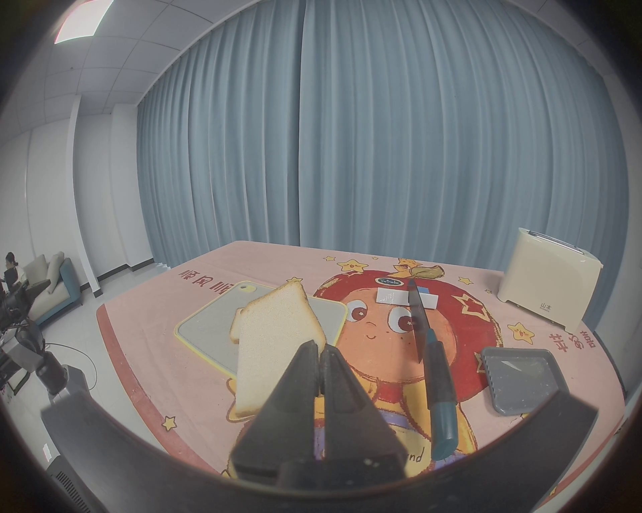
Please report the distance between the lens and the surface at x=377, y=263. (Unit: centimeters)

approx. 48.4 centimeters

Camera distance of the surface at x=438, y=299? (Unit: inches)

approx. 12.1 inches

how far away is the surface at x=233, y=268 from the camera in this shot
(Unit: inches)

approx. 18.2 inches

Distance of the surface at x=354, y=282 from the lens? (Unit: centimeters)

approx. 39.0 centimeters

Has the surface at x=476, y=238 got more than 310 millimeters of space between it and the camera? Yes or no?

yes

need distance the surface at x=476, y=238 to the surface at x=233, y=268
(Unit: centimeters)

approx. 118.8 centimeters

